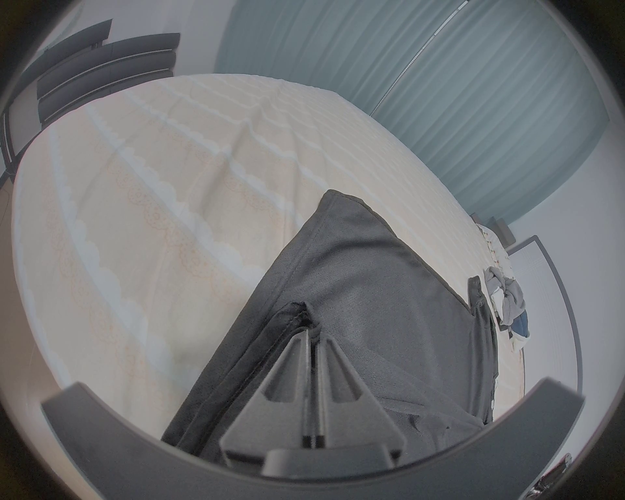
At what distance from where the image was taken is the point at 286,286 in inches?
4.70

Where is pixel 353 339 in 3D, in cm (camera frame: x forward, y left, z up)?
(12.1, -3.3, -7.0)

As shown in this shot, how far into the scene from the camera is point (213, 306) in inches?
3.70

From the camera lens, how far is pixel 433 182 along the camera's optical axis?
2.337 feet

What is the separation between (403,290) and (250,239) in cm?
17.0

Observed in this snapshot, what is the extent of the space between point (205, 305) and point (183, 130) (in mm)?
209

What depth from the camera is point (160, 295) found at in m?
0.080

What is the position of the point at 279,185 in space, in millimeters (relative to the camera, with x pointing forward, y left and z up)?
(171, 35, 69)

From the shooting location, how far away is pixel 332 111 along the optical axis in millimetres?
472

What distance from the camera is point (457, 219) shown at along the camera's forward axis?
0.592 metres

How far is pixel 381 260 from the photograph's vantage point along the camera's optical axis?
0.599 feet

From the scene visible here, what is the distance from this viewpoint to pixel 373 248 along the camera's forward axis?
0.184 meters

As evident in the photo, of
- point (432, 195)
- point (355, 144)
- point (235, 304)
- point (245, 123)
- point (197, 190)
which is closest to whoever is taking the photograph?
point (235, 304)

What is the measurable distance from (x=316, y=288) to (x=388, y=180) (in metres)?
0.324

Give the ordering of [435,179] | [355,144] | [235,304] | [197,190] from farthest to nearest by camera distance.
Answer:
[435,179], [355,144], [197,190], [235,304]

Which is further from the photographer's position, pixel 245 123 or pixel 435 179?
pixel 435 179

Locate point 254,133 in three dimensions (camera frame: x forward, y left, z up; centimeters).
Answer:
(19.9, 8.0, 16.2)

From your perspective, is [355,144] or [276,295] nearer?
[276,295]

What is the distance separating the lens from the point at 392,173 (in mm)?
378

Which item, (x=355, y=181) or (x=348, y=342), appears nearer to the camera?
(x=348, y=342)

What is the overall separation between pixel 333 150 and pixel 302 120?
0.360ft

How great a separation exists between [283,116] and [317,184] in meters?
0.202

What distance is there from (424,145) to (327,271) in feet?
5.002
